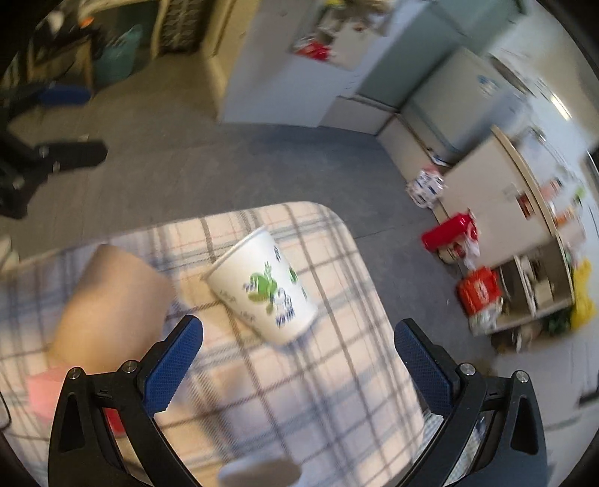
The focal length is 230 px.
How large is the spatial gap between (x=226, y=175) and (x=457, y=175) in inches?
56.04

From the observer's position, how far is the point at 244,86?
839 millimetres

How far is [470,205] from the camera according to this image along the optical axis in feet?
3.922

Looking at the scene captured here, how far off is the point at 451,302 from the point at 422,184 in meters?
0.791

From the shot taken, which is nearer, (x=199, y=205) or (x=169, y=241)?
(x=169, y=241)

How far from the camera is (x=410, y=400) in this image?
23.2 centimetres

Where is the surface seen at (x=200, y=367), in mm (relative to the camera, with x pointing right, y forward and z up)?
(-86, 169, -100)

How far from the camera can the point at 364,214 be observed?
1133 mm

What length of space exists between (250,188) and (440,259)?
1.215 m

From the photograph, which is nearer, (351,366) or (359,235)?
(351,366)

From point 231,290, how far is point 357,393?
17.8 centimetres

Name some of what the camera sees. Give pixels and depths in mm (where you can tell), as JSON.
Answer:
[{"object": "brown cup", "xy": [112, 296], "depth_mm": 103}, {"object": "checked tablecloth", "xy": [337, 375], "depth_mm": 215}, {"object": "pink cup", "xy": [45, 390]}, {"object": "grey cup", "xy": [258, 472]}]

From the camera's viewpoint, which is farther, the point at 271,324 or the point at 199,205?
the point at 199,205

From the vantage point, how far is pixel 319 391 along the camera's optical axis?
0.657 feet

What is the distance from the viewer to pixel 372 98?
1.235m

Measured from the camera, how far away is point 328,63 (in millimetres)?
846

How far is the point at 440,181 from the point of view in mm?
1269

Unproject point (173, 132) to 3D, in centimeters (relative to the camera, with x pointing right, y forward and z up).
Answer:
(-59.4, 86.1, 56.4)
